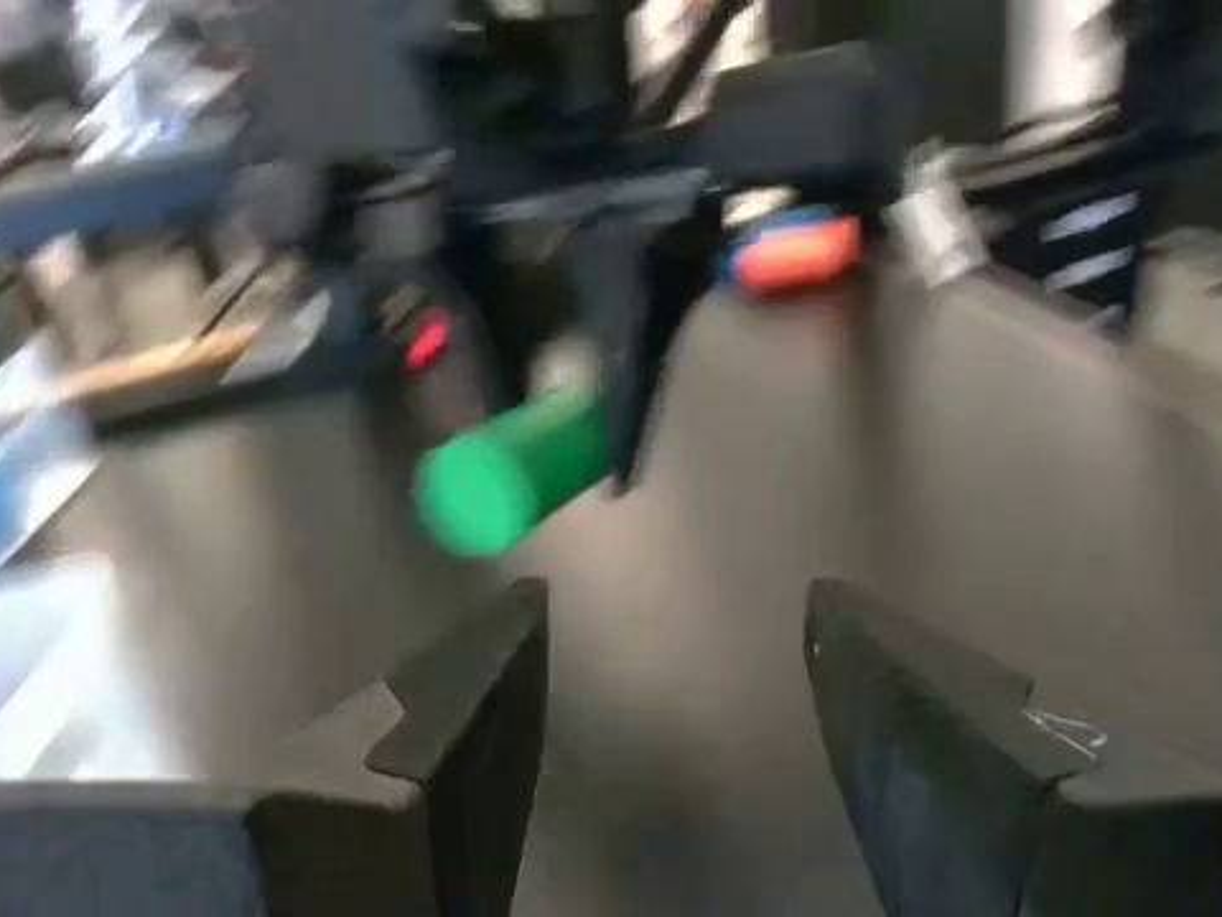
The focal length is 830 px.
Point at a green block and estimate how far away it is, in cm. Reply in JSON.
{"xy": [518, 477], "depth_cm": 18.4}
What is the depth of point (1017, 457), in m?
0.315
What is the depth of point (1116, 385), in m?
0.344
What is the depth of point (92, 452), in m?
0.515
